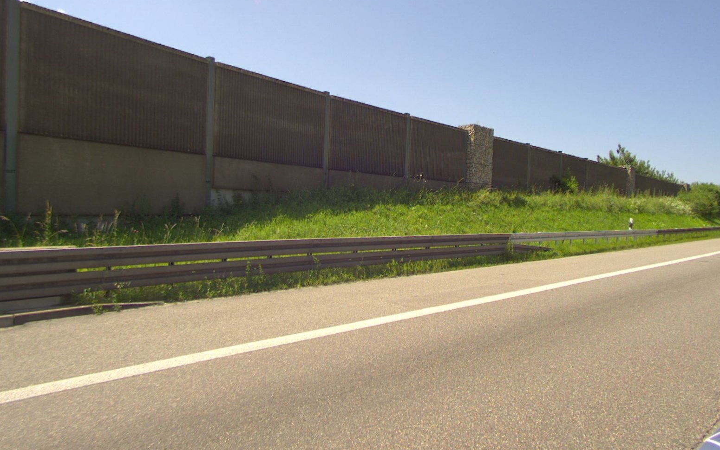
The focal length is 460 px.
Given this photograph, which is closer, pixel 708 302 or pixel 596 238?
pixel 708 302

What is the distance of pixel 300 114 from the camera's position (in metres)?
16.4

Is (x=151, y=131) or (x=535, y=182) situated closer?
(x=151, y=131)

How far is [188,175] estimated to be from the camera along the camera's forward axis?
13171 mm

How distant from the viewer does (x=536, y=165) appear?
98.7 ft

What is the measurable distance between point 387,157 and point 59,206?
41.8ft

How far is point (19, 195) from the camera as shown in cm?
993

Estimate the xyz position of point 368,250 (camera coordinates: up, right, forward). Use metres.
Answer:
(-0.59, 0.21, 11.37)

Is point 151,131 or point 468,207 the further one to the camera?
point 468,207

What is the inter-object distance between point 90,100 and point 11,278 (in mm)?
6138

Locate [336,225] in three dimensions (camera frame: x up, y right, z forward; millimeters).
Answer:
(-22, -731, 14459)

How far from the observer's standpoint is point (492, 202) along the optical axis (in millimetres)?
23205

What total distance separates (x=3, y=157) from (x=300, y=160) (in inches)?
347

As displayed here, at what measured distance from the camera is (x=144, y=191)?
1208 cm

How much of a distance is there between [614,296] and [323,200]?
32.2 feet

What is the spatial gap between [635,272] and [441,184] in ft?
38.5

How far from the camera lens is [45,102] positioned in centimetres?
1024

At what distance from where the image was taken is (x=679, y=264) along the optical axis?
14.2 m

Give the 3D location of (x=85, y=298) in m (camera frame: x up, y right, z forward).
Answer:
(-1.06, -4.11, 6.85)

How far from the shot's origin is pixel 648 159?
51382mm

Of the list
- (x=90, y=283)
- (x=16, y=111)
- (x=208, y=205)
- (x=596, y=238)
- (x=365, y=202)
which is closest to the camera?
(x=90, y=283)

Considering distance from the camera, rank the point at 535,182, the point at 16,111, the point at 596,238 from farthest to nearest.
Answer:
1. the point at 535,182
2. the point at 596,238
3. the point at 16,111

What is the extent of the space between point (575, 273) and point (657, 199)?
37.5 meters
